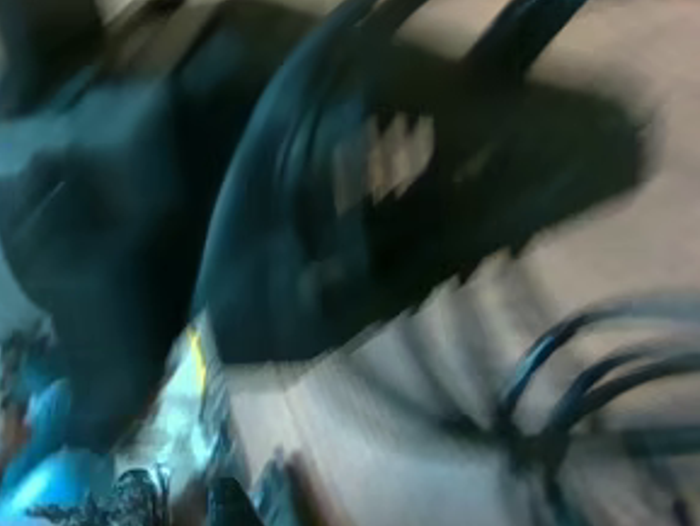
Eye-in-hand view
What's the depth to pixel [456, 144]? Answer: 141 millimetres.
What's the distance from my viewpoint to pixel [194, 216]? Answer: 123 millimetres.
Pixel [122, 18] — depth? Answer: 143 millimetres.
